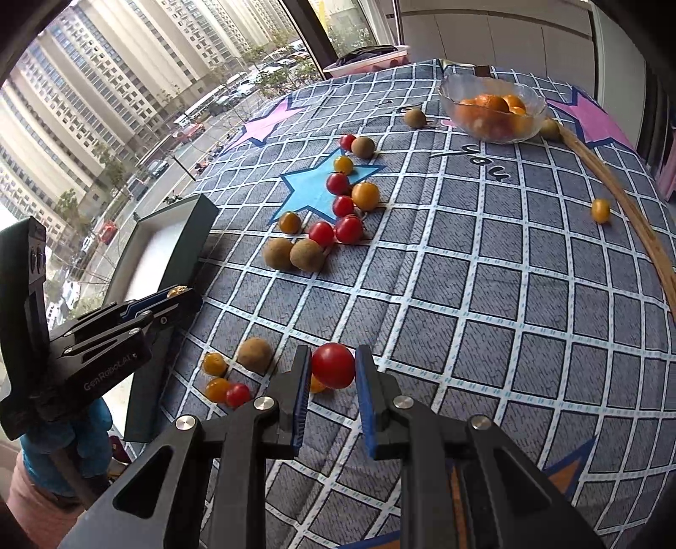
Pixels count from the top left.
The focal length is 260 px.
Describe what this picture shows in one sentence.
Black grippers work over a grey checked cloth scattered with small red, yellow and brown round fruits, beside a window overlooking a street and tall buildings.
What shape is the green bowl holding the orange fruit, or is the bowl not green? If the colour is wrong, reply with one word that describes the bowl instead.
Clear
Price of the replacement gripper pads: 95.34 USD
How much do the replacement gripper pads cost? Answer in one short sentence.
The replacement gripper pads cost 95.34 USD.
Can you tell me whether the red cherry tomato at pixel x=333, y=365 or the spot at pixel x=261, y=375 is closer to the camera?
the red cherry tomato at pixel x=333, y=365
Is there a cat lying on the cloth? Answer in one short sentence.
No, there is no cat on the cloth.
